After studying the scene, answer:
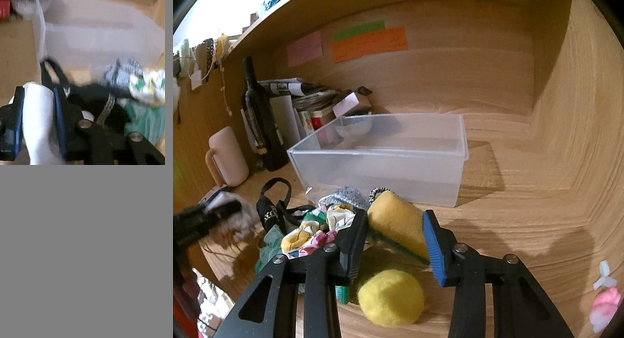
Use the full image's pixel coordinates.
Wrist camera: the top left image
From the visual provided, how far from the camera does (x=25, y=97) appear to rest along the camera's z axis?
3.85 inches

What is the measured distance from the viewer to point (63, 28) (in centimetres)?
21.2

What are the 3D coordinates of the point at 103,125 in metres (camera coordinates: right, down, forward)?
(0.024, 0.047, 0.179)

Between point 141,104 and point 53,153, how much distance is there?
0.128 metres

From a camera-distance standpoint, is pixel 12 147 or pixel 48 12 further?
pixel 48 12

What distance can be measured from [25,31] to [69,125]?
296 mm

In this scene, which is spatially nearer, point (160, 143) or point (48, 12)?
point (160, 143)

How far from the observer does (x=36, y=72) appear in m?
0.247

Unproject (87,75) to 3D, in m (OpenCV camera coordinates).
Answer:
(0.008, -0.011, 0.270)

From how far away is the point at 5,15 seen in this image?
0.318 metres

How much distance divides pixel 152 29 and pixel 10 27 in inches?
12.49

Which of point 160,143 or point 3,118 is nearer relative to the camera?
point 3,118

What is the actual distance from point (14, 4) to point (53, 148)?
350 mm

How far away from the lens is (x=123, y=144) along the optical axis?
79mm

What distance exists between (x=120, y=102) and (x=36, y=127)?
0.115 metres

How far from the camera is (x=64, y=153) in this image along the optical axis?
0.071 m

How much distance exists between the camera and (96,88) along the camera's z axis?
0.579 feet

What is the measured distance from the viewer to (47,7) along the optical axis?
33.4 cm

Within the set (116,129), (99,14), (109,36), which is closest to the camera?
(116,129)

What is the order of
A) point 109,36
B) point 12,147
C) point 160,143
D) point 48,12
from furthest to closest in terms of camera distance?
point 48,12, point 109,36, point 160,143, point 12,147

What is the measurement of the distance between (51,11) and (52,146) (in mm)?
325

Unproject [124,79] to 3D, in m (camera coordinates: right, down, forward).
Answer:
(0.058, -0.003, 0.228)

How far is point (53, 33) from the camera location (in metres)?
0.213
